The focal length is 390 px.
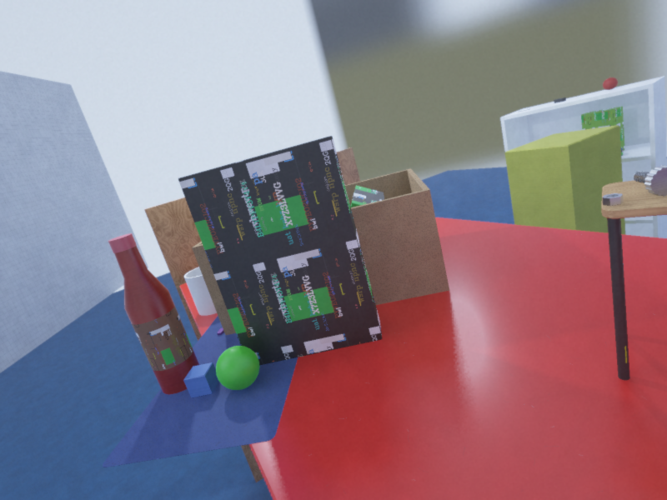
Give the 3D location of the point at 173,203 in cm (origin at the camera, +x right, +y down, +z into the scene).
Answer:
(-46.4, -13.4, 112.3)

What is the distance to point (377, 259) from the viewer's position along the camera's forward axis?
63.0 centimetres

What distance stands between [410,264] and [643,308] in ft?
0.98

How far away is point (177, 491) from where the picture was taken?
142.7 cm

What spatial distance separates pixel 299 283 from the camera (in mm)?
526

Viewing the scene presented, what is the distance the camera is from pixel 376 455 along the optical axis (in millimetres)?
358

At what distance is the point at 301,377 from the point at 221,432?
4.56 inches

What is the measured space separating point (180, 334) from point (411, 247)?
14.58 inches

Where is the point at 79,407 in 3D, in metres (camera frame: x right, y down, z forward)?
(-1.444, 0.899, 2.208)

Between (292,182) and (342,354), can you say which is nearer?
(292,182)

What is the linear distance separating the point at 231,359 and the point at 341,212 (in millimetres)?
236

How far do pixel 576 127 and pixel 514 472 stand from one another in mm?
2352

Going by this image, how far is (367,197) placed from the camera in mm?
737

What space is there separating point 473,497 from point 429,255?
373 mm

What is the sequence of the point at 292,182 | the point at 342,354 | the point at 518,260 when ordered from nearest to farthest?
the point at 292,182
the point at 342,354
the point at 518,260

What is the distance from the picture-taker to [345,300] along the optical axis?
53.0 centimetres

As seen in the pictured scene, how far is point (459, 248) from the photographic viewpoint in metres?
0.80

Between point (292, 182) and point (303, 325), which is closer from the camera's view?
point (292, 182)

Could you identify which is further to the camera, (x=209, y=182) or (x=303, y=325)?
(x=303, y=325)

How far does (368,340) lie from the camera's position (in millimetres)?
546

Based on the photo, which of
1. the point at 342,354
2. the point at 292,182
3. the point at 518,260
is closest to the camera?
the point at 292,182

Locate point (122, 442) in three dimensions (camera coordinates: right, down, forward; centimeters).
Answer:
(-26.0, 23.7, 47.9)

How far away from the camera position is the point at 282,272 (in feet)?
1.71
